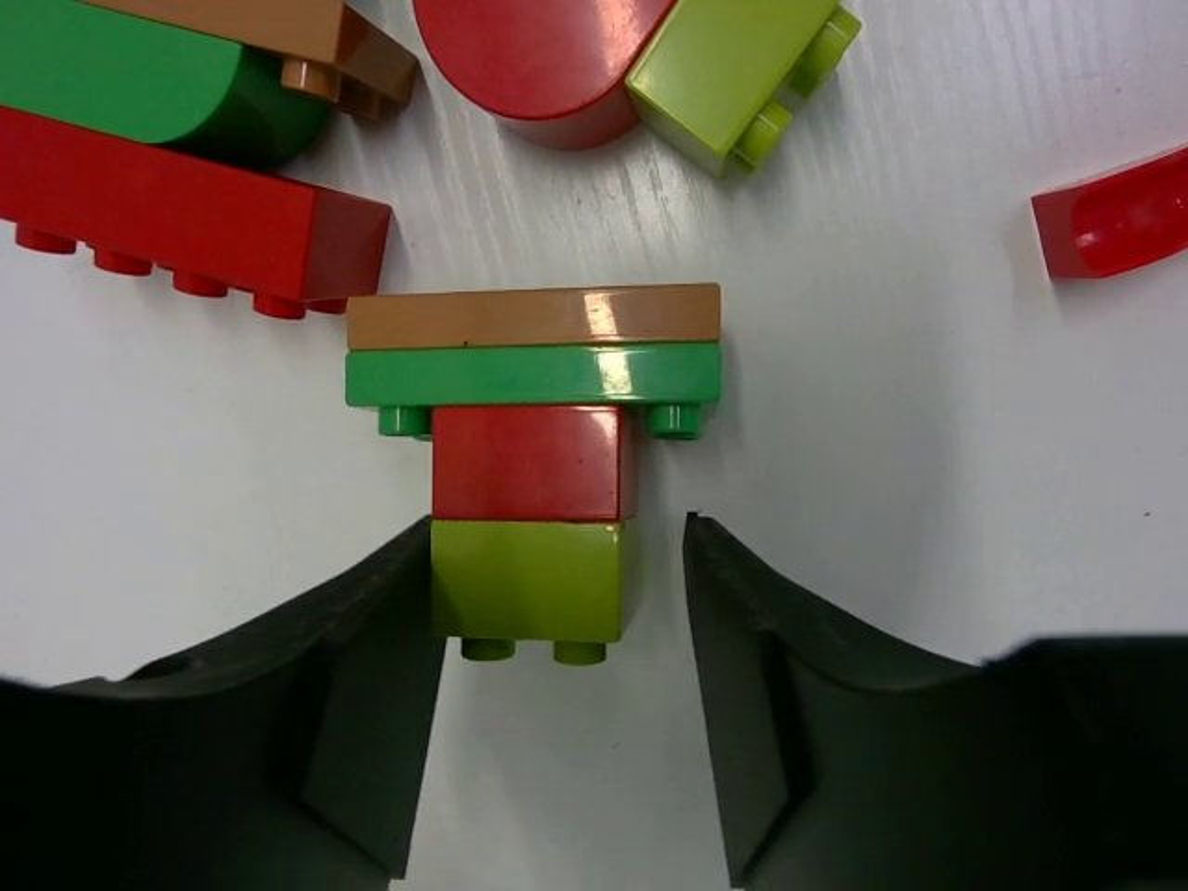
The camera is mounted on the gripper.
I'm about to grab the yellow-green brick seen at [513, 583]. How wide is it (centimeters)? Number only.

2.0

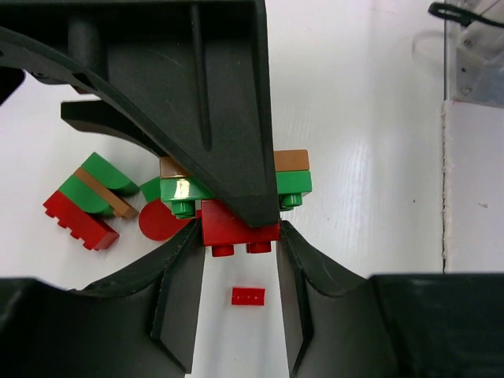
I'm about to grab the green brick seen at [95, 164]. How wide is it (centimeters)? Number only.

1.9

